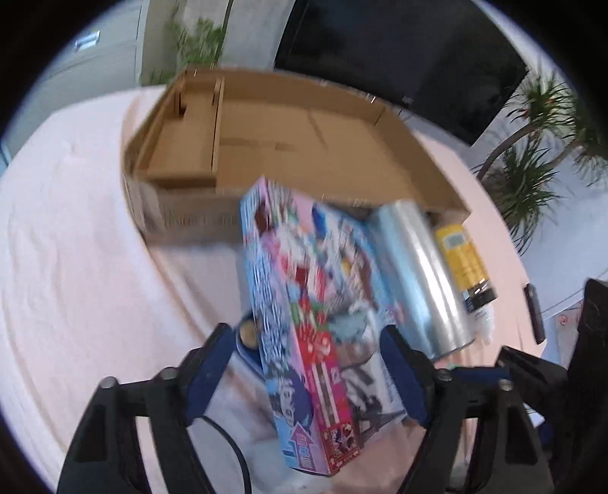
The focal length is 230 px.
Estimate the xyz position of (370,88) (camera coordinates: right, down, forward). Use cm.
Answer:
(26.1, -66.1, 69.6)

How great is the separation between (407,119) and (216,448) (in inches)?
53.16

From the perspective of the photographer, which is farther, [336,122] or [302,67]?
[302,67]

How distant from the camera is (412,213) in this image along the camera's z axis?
0.723 ft

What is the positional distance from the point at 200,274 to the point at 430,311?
0.739ft

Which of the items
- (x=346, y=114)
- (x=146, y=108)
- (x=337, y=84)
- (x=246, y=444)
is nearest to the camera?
(x=246, y=444)

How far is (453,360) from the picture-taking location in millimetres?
272

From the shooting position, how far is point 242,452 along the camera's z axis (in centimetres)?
15.3

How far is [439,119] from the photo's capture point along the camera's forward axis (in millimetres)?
811

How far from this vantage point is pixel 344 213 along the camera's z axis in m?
0.219

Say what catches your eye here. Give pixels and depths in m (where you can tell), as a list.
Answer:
- pink cloth [76,227]
- dark screen [399,57]
- yellow-labelled bottle [465,262]: 0.230 m
- colourful printed toy box [307,315]
- open cardboard box [288,125]: 0.374 m
- black cable [238,451]

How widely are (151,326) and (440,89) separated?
1175 mm

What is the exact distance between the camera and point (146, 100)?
0.343 m

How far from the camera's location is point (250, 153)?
30.3 centimetres

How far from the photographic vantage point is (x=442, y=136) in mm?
1064

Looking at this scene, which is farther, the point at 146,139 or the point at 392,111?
the point at 392,111

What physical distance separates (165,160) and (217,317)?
0.184 meters

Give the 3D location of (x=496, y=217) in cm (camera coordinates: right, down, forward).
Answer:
(64.8, -14.4, 57.8)
